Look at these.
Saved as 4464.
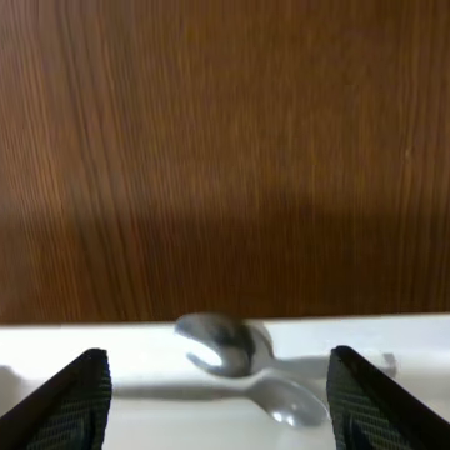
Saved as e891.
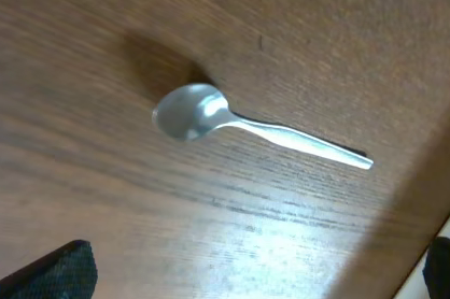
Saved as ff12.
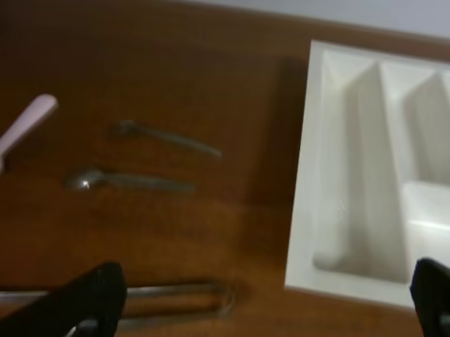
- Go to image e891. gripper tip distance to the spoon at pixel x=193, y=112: 81 millimetres.
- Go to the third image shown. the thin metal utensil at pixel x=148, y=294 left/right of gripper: Left.
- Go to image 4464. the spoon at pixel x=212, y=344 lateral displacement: 4 millimetres left.
